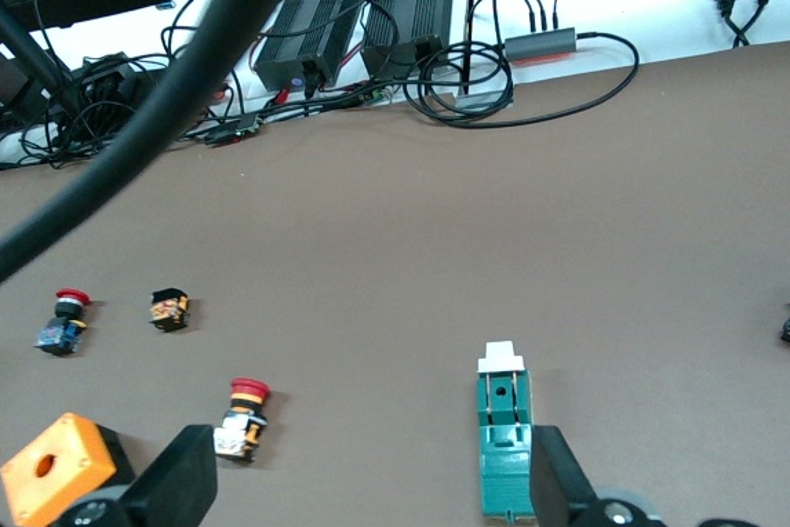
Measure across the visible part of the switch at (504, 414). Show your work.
Real size ≈ 14.2 cm
Edge pixels: (503, 342), (508, 523)
Apparent size = √((508 − 503)² + (523 − 342)²) = 181 px
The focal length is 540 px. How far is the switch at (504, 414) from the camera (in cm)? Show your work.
Distance = focal length × real size ÷ apparent size = 540 × 14.2 ÷ 181 = 42.4 cm
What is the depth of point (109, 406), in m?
0.60
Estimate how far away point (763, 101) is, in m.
0.59
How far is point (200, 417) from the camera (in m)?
0.56
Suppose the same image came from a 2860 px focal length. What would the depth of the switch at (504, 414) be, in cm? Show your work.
Distance = focal length × real size ÷ apparent size = 2860 × 14.2 ÷ 181 = 224.4 cm
